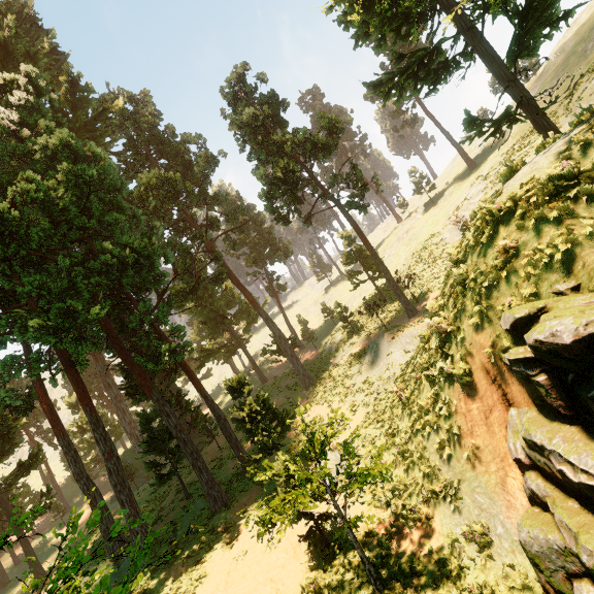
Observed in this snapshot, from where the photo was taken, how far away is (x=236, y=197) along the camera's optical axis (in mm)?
45003

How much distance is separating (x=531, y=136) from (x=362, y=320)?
72.2ft

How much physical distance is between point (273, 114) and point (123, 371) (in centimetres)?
2261

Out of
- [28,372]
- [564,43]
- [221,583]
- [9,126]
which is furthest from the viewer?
[564,43]

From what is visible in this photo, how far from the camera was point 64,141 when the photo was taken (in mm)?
18017

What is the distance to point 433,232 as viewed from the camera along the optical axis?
3756 cm

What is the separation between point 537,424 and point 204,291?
3493cm

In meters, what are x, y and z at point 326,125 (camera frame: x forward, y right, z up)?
(22.34, 1.98, 11.72)

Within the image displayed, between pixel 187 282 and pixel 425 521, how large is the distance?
23.3m

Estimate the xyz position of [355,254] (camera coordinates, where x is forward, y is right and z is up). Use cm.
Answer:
(3545, 621, 463)

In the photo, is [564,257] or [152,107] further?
[152,107]

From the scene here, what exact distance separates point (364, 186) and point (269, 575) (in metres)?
21.2

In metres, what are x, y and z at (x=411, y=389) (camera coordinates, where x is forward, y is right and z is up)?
(13.76, 4.72, -3.78)

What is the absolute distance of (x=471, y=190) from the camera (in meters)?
33.9

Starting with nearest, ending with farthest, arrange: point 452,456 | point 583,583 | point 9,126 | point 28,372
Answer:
point 583,583 < point 452,456 < point 28,372 < point 9,126

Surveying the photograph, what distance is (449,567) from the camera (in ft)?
29.2

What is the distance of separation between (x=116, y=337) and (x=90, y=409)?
4.05m

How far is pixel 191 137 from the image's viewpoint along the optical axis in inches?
1261

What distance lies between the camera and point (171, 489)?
2757 centimetres

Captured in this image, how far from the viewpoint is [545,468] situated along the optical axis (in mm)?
6699

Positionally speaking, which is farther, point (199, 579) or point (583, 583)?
point (199, 579)

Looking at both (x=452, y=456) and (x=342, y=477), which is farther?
(x=342, y=477)

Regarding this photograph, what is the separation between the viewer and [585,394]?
562cm
